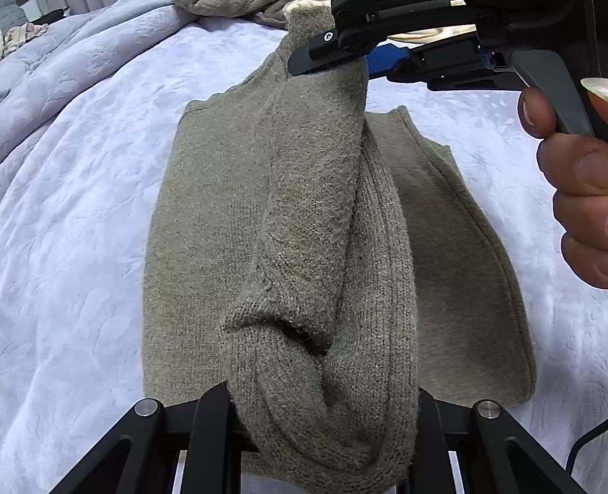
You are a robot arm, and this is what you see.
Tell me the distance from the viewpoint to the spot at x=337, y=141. 12.3 cm.
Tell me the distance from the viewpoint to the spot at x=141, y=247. 22.4 cm.
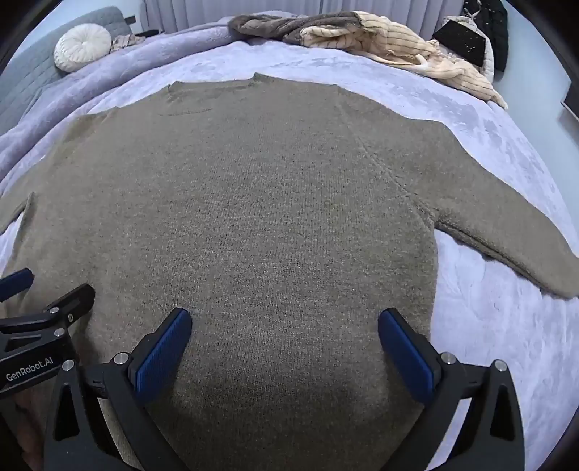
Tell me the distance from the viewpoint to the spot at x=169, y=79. 25.7 cm.
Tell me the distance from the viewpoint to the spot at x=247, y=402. 8.1 cm.
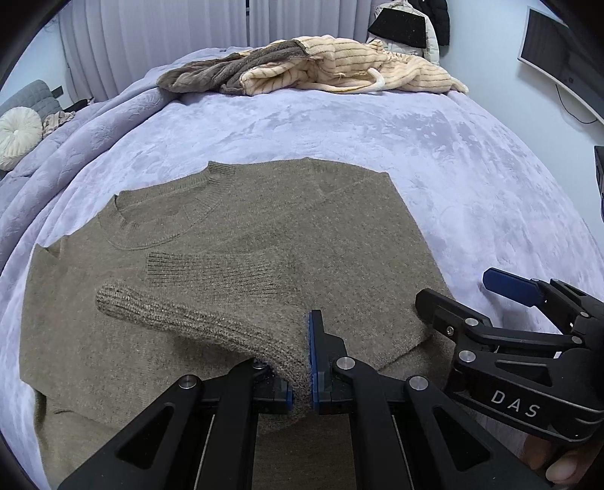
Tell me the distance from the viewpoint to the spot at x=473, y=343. 7.7 cm.
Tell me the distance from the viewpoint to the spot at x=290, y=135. 26.2 cm.
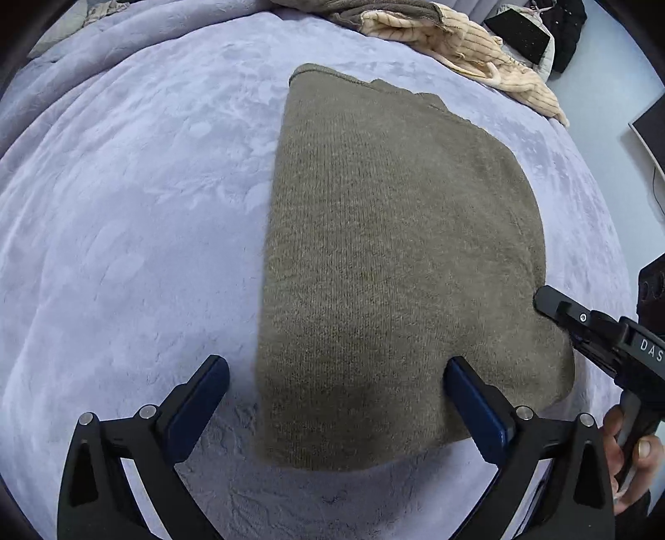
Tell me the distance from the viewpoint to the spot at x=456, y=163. 15.5 cm.
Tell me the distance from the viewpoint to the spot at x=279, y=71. 19.2 cm.
